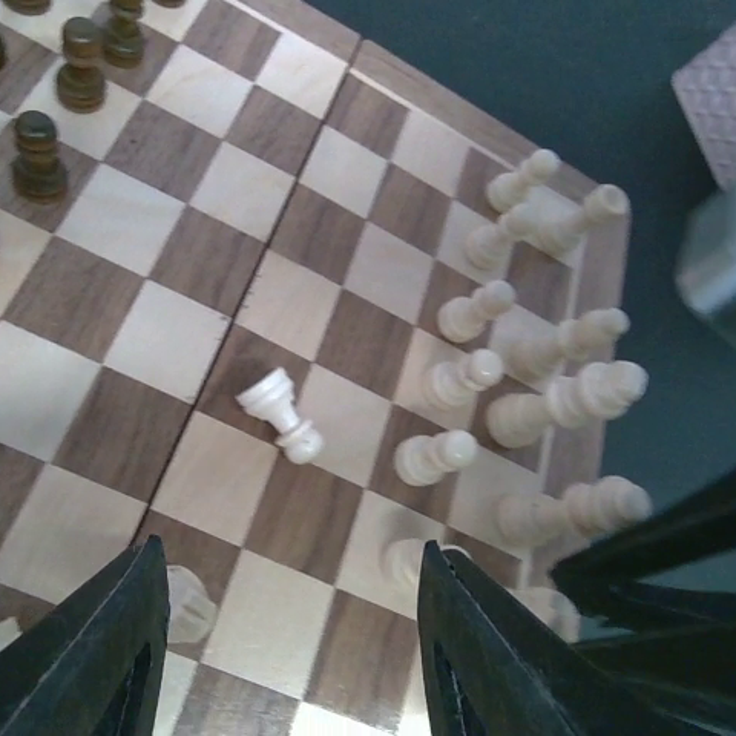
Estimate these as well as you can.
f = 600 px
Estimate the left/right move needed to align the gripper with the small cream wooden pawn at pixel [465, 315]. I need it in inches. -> right: 2
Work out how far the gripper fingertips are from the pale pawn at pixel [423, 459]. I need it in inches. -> 4
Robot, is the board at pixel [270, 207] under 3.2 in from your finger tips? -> No.
